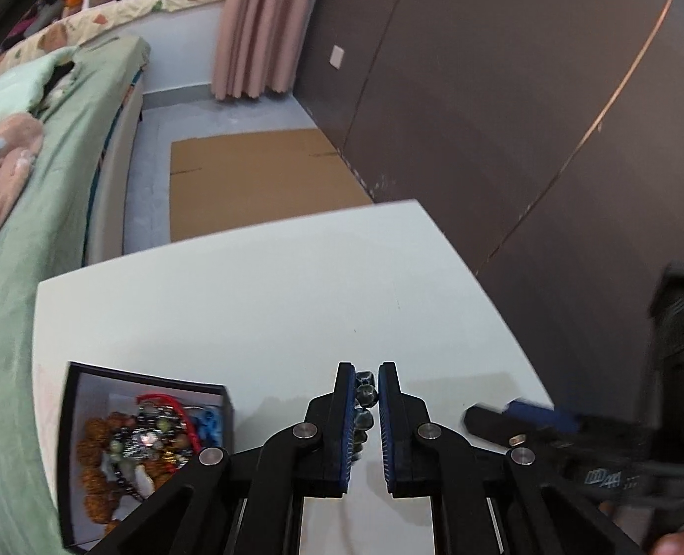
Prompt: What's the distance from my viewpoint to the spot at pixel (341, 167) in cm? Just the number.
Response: 113.6

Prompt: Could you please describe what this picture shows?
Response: A black gripper holds a strand of dark beads over a white table, beside an open box of beaded jewelry, in a room with a bed and a dark wall.

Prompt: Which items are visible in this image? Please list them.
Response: Gripper, beads, box of jewelry, table, bed, curtain, cardboard

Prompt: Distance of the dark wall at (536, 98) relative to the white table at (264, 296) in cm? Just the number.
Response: 62.6

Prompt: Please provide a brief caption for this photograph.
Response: Gripper holding beads above a white table

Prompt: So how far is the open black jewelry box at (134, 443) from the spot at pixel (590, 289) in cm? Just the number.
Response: 68.6

